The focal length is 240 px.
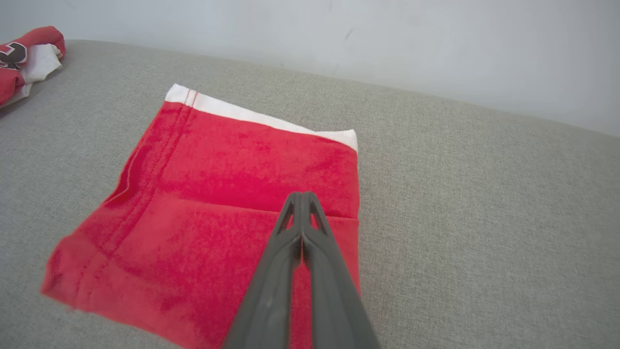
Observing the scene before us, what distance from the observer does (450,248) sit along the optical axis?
0.177m

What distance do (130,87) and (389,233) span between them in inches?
12.87

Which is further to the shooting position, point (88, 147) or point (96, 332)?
point (88, 147)

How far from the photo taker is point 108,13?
43.1 cm

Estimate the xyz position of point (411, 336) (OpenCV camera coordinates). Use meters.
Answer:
(0.064, 0.102, 0.147)

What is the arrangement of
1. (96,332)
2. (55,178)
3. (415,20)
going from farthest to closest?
(415,20) > (55,178) > (96,332)

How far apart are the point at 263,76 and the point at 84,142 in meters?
0.202

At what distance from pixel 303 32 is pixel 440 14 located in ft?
0.650

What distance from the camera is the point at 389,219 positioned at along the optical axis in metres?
0.187

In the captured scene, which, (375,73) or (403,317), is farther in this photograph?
(375,73)

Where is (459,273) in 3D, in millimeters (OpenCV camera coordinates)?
(107, 71, 167)

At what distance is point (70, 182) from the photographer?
202 mm

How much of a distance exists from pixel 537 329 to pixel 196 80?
0.386 meters

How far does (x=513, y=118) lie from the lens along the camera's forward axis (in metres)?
0.280

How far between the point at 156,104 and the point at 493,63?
457 millimetres

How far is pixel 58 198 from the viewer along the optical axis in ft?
0.637

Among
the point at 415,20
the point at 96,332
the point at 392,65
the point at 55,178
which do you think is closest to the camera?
the point at 96,332

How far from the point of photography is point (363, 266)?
0.168m

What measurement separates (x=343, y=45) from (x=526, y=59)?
0.265m

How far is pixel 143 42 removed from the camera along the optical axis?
1.529ft

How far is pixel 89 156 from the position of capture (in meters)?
0.216

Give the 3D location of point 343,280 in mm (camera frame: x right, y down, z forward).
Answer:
(9, 27, 61)
